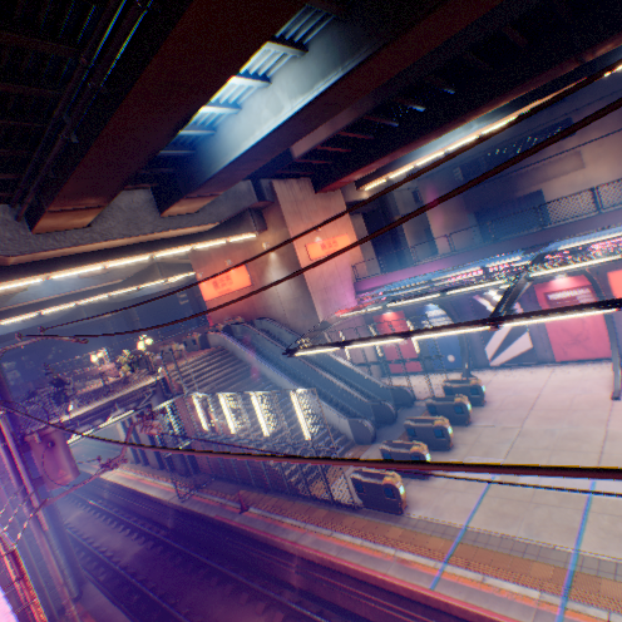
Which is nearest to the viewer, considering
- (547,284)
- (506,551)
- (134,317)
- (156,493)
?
(506,551)

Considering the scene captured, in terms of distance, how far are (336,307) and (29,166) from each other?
17.9 meters

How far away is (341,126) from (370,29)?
10505mm

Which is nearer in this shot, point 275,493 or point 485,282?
point 485,282

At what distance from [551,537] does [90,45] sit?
53.9ft

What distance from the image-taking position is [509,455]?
14848 mm

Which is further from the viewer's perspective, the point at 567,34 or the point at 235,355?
the point at 235,355

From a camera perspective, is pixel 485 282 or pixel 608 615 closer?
pixel 608 615

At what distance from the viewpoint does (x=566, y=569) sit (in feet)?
32.0

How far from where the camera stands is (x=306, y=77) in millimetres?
12025

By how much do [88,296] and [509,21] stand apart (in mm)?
31530

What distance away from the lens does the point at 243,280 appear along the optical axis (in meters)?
29.6

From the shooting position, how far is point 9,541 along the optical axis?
8.63 m

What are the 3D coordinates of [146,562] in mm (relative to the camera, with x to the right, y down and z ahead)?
(-7467, 11445, 19214)

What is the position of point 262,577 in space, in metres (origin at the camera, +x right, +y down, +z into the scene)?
(-1.74, 9.86, 15.39)

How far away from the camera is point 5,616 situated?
16.1ft

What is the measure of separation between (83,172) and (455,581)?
15566 millimetres

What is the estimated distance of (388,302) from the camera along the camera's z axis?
14.3 meters

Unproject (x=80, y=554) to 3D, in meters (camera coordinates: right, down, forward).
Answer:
(-11.87, 12.61, 22.00)

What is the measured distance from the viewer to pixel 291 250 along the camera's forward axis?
25626mm

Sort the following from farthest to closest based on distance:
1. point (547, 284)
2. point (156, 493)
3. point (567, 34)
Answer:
1. point (156, 493)
2. point (547, 284)
3. point (567, 34)

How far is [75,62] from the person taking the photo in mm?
9817

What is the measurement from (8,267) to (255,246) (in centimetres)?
1415
